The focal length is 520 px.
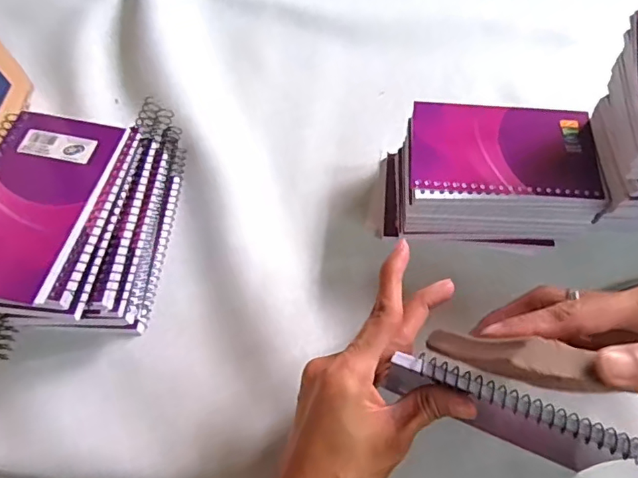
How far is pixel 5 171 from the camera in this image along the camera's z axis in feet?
1.168

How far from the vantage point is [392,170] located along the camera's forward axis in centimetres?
42.6

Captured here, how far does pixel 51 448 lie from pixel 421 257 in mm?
284

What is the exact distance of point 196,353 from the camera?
0.364 meters

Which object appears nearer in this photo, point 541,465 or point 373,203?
point 541,465

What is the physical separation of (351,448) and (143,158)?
249 mm

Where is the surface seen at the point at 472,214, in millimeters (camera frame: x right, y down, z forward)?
(109, -17, 360)

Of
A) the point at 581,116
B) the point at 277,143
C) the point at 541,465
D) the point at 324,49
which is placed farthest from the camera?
the point at 324,49

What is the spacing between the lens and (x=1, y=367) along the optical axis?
0.373 meters

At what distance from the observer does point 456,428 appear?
334mm

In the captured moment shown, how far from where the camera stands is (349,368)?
265mm

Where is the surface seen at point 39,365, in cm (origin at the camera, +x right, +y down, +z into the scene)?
(-19.2, 8.7, 37.3)

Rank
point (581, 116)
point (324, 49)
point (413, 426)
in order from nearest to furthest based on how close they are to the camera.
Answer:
point (413, 426)
point (581, 116)
point (324, 49)

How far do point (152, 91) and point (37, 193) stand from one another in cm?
16.8

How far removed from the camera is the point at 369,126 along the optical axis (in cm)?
45.5

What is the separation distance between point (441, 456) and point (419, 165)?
0.638 ft

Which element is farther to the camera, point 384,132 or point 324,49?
point 324,49

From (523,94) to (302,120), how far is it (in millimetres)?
197

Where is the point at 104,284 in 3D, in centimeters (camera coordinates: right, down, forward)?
(-13.7, 2.9, 34.3)

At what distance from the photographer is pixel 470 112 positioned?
384 mm

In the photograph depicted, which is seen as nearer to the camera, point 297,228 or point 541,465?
point 541,465

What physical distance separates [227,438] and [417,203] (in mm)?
200

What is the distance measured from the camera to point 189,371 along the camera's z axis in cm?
35.8
